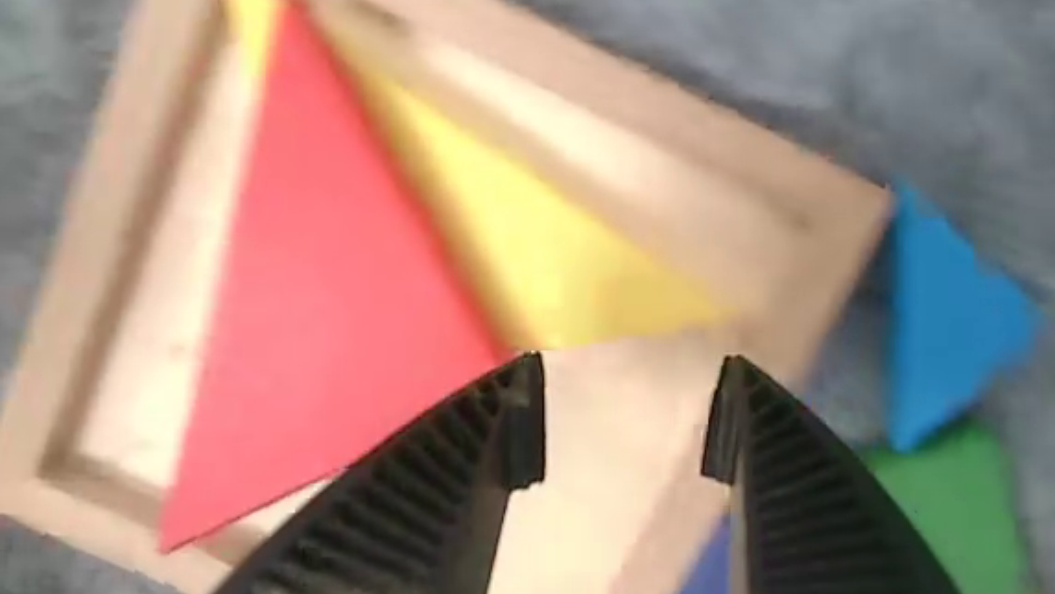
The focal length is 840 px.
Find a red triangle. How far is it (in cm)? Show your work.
Pixel: (345, 325)
Endpoints: (224, 275), (494, 338)
Apparent size = sqrt((494 - 224)^2 + (338 - 275)^2) = 277 px
True size: about 4.7 cm
Distance from the camera = focal length * true size / apparent size = 840 * 4.7 / 277 = 14.3 cm
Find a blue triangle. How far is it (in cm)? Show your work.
Pixel: (965, 321)
Endpoints: (895, 318), (1039, 321)
Apparent size = sqrt((1039 - 895)^2 + (321 - 318)^2) = 144 px
True size: about 2.3 cm
Distance from the camera = focal length * true size / apparent size = 840 * 2.3 / 144 = 13.4 cm
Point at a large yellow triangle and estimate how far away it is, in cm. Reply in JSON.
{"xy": [556, 275], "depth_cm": 14.2}
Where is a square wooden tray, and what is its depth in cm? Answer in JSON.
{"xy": [747, 211], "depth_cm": 13.9}
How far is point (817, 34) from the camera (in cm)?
14.1
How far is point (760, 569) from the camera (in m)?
0.09
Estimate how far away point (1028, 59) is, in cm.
14.0
